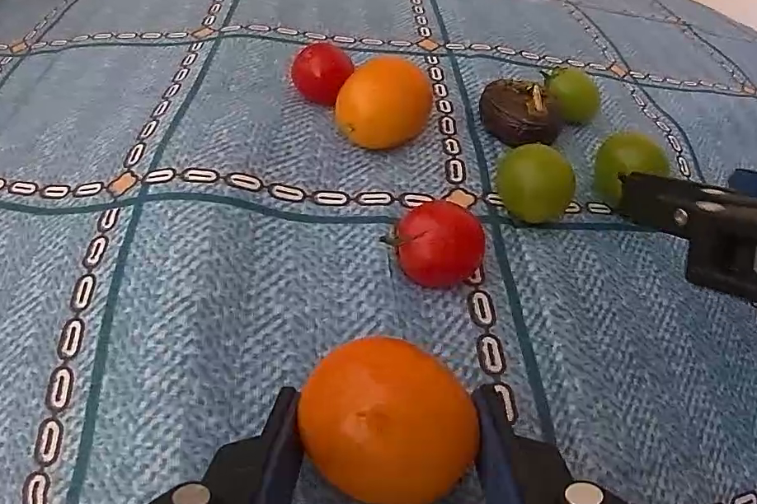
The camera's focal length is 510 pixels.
Q: To blur out the part of the blue checked cloth at pixel 64,274 for privacy, which half of the image can stay sharp, left or right?
A) right
B) left
A: A)
Q: In photo terms, if a rope tied to the blue checked cloth at pixel 64,274 is pulled rightwards, does the blue checked cloth at pixel 64,274 move away from the centre or toward the centre?
A) away from the centre
B) toward the centre
A: B)
